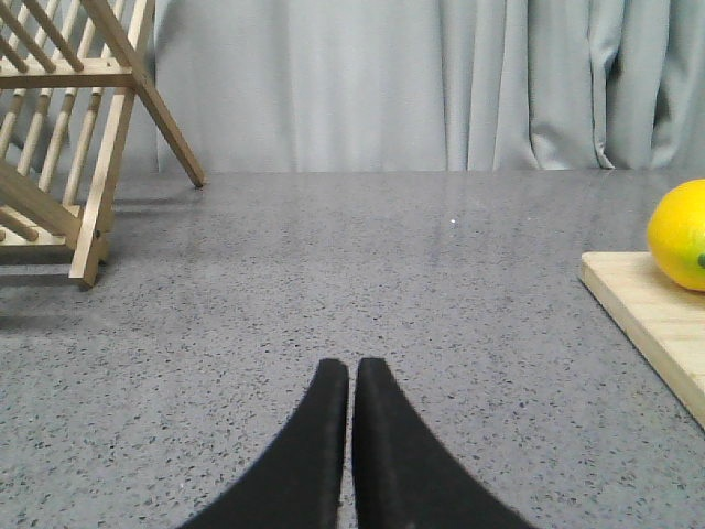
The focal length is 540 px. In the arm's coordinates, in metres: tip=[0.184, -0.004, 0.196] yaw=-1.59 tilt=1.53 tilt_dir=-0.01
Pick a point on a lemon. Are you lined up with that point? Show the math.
Lemon: at (676, 225)
Where the gripper would land if lowered vertically: below the image
Error right in the image ≈ 0.180 m
Error up in the image ≈ 0.188 m
Image right, in the arm's axes = (cos(yaw), sin(yaw)) = (cos(-1.59), sin(-1.59)) = (-0.019, -1.000)
Image up, in the arm's axes = (-sin(yaw), cos(yaw)) = (1.000, -0.019)
Move = error right × image right + error up × image up = 0.180 × (-0.019, -1.000) + 0.188 × (1.000, -0.019) = (0.185, -0.184) m
Target = tip + move = (0.184, -0.004) + (0.185, -0.184) = (0.369, -0.188) m
Distance to move = √(0.185² + (-0.184)²) = 0.261 m
Lined up (within 0.02 m)? 0.261 ≥ 0.02, so no
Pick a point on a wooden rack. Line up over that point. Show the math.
Wooden rack: at (42, 63)
Where the gripper would land if lowered vertically: below the image
Error right in the image ≈ -0.238 m
Error up in the image ≈ 0.356 m
Image right, in the arm's axes = (cos(yaw), sin(yaw)) = (cos(-1.59), sin(-1.59)) = (-0.019, -1.000)
Image up, in the arm's axes = (-sin(yaw), cos(yaw)) = (1.000, -0.019)
Move = error right × image right + error up × image up = -0.238 × (-0.019, -1.000) + 0.356 × (1.000, -0.019) = (0.361, 0.231) m
Target = tip + move = (0.184, -0.004) + (0.361, 0.231) = (0.545, 0.227) m
Distance to move = √(0.361² + 0.231²) = 0.429 m
Lined up before the move (within 0.02 m)? 0.429 ≥ 0.02, so no
